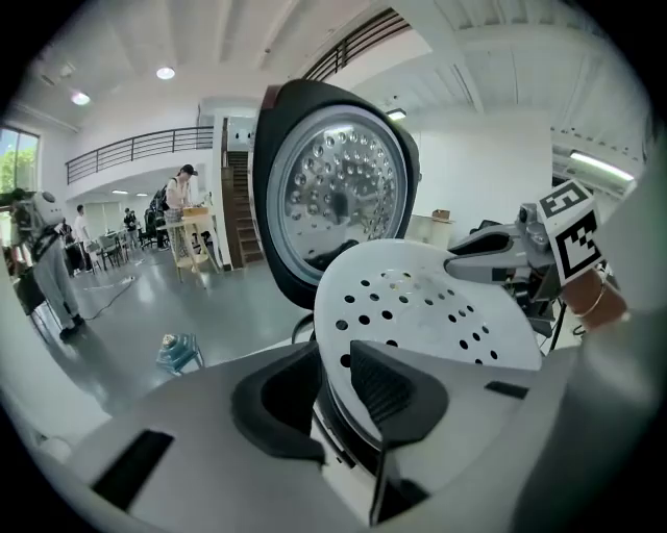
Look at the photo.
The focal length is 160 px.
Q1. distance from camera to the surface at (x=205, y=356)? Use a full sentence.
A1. The z-distance from the camera to the surface at (x=205, y=356) is 0.806 m.

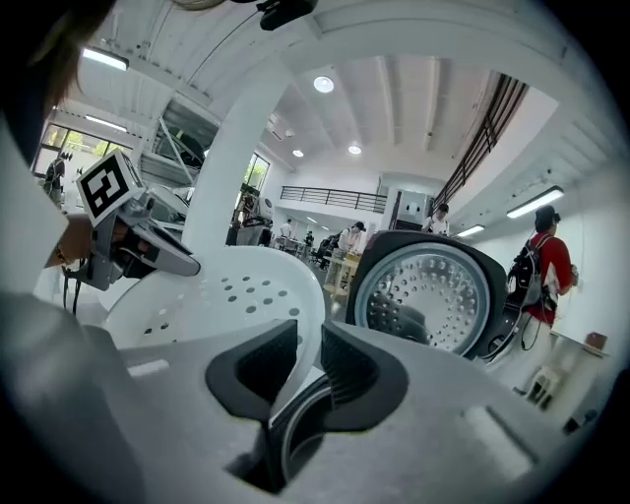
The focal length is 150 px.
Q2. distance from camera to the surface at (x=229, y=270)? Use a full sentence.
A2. The z-distance from the camera to the surface at (x=229, y=270) is 0.178 m.

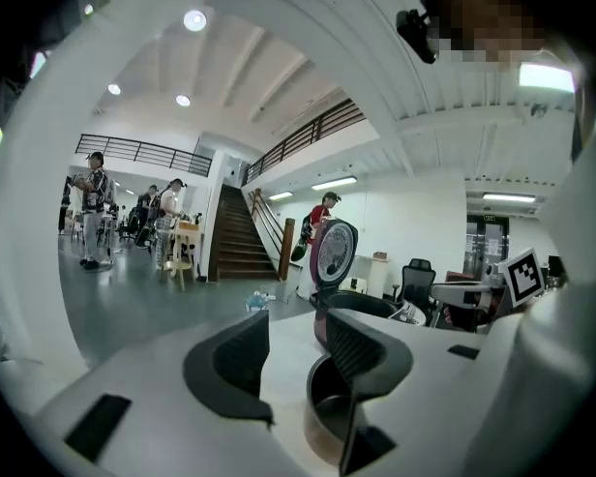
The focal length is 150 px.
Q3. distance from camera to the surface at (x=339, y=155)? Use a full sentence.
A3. The z-distance from the camera to the surface at (x=339, y=155) is 2.222 m.

